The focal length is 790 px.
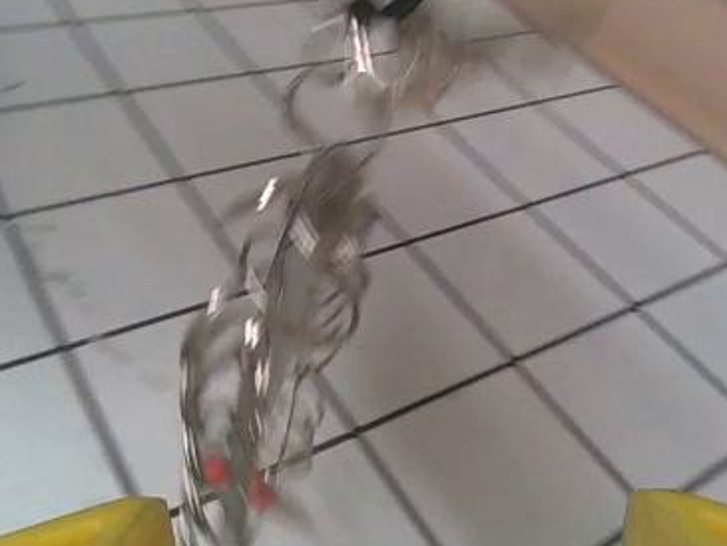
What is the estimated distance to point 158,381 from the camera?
364 mm

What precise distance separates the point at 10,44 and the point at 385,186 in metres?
0.28

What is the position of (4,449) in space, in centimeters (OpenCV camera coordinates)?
(-14.7, 7.2, 32.6)

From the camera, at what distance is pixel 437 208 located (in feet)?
1.64

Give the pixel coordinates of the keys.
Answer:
(267,307)

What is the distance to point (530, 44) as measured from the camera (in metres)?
0.70

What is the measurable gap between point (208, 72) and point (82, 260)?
210 millimetres

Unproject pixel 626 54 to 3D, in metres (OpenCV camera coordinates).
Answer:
(0.240, -0.199, 0.705)

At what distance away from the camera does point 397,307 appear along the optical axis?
428 mm

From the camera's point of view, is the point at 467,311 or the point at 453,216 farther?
the point at 453,216

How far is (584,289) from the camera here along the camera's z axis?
0.47 meters

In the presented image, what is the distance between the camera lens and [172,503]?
1.061 feet

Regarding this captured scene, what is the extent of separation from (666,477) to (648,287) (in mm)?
139

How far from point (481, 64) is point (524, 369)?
32.9 cm

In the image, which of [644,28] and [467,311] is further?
[644,28]

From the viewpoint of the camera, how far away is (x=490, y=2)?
2.468 feet

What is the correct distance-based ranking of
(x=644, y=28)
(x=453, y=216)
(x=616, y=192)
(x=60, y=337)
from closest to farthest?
(x=60, y=337)
(x=453, y=216)
(x=616, y=192)
(x=644, y=28)

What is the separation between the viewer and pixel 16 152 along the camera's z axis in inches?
18.19
